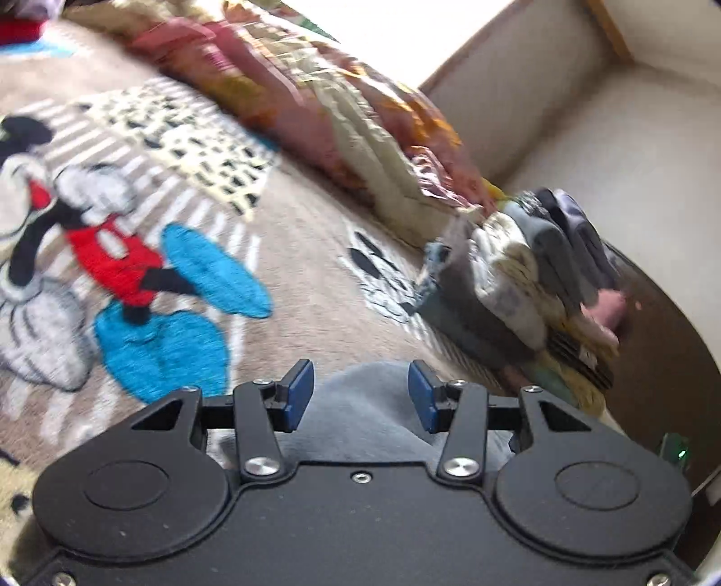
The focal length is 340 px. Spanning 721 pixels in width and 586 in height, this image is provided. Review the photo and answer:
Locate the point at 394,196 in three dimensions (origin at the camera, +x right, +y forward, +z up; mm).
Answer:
(78, 794, 229)

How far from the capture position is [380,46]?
4.701 ft

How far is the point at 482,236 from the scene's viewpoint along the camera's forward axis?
60.4 cm

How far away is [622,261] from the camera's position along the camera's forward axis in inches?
40.64

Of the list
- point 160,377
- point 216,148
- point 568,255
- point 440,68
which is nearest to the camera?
point 160,377

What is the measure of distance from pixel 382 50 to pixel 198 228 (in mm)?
1700

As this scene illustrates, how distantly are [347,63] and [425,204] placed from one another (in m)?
0.557

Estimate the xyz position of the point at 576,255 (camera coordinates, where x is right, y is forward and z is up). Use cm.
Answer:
(38.4, 51.3, 6.3)

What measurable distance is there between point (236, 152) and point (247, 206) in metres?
0.174

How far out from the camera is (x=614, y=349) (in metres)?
0.554

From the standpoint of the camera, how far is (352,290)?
1.451ft

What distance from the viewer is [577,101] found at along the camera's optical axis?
5.161 ft

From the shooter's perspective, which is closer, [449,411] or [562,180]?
[449,411]

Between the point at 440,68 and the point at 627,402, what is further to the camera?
the point at 440,68

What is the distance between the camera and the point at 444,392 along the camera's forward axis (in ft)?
0.347

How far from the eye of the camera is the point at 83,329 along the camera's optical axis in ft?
0.462

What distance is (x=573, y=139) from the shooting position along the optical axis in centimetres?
152.5

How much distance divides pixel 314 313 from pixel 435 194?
0.599m

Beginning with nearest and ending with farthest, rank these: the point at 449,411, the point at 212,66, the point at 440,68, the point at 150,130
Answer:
the point at 449,411, the point at 150,130, the point at 212,66, the point at 440,68

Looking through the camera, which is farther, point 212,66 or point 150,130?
point 212,66

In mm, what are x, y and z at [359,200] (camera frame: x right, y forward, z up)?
(-6, 802, 219)

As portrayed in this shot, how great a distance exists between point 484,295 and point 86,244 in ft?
1.763

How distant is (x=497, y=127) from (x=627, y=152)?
2.635 feet
